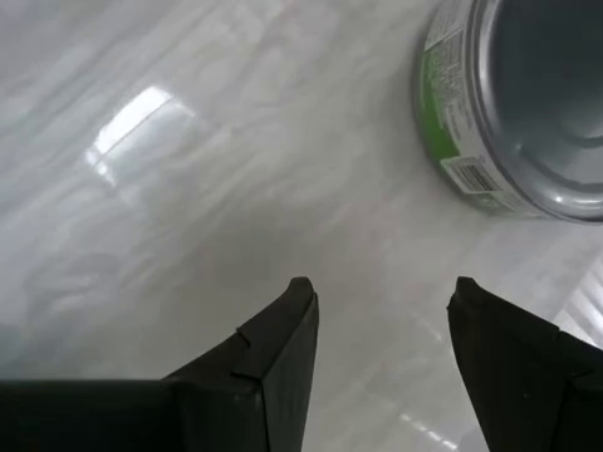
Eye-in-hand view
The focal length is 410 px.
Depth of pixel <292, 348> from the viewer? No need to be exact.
8 cm

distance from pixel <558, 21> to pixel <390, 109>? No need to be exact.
5 cm

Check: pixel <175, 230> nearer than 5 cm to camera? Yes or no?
no

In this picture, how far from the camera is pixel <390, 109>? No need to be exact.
13 cm

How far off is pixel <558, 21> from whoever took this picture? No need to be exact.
10 cm

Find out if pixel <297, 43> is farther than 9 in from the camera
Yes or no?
no

